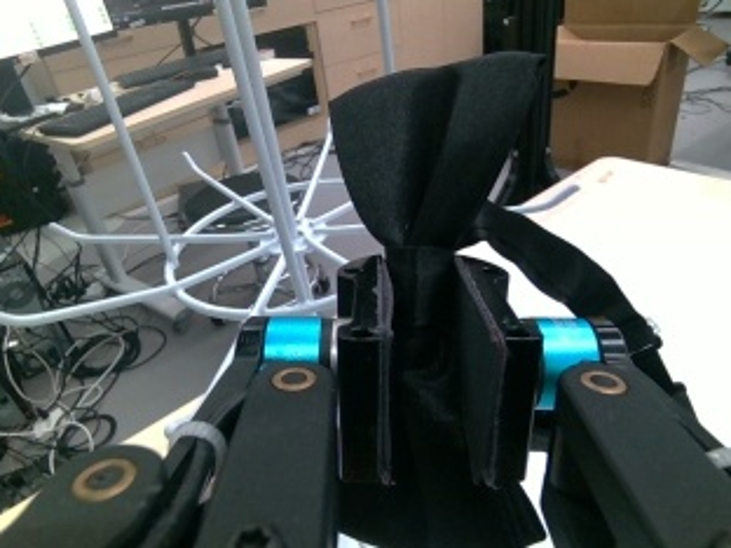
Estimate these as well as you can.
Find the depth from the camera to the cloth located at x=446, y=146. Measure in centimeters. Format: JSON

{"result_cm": 9.1}

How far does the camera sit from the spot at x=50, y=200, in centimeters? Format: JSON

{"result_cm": 236.5}

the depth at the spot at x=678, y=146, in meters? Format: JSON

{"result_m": 2.393}

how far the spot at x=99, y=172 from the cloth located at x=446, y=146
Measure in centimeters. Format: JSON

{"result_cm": 177.1}

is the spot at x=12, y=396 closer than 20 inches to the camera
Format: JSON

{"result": false}

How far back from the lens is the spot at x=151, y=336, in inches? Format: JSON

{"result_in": 64.6}

